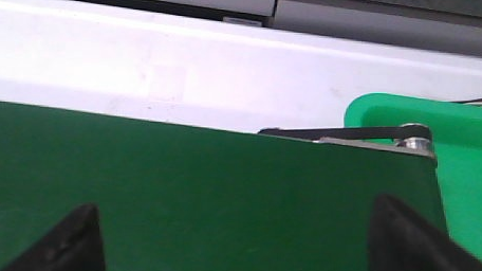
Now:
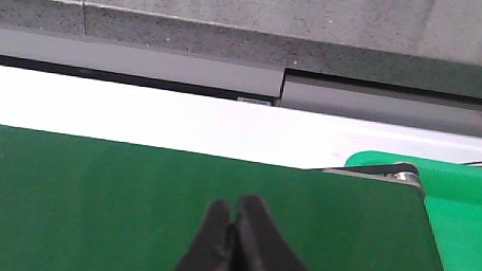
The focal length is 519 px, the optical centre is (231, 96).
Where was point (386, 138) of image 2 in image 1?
[393, 66]
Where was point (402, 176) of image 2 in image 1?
[412, 142]
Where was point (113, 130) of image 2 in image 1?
[75, 69]
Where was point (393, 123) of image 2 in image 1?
[403, 44]
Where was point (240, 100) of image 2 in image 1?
[226, 20]
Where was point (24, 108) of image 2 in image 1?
out of view
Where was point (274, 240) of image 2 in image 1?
on the gripper
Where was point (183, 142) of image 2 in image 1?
[158, 81]
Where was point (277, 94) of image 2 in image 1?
[269, 13]
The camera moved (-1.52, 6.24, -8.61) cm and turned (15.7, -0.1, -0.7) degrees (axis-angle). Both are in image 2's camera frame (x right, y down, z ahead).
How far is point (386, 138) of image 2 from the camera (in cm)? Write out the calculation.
Same point in image 1: (393, 66)
Lens distortion: small
With the camera's turn undone = (393, 66) rotated by (-15.7, 0.1, 0.7) degrees = (397, 212)
Parallax in y = 212 - 138 = 74 px
Pixels from centre = 212 - 96 = 116 px
Depth = (focal length × move down - pixels from centre × move ahead) / parallax = (519 × 6.24 - 116 × (-8.61)) / 74 = (3238.56 - (-998.76)) / 74 = 4237.32 / 74 = 57.3 cm
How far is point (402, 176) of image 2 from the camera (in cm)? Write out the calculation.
Same point in image 1: (412, 142)
Lens distortion: small
With the camera's turn undone = (412, 142) rotated by (-15.7, 0.1, 0.7) degrees = (423, 295)
Parallax in y = 295 - 176 = 119 px
Pixels from centre = 295 - 96 = 199 px
Depth = (focal length × move down - pixels from centre × move ahead) / parallax = (519 × 6.24 - 199 × (-8.61)) / 119 = (3238.56 - (-1713.39)) / 119 = 4951.95 / 119 = 41.6 cm
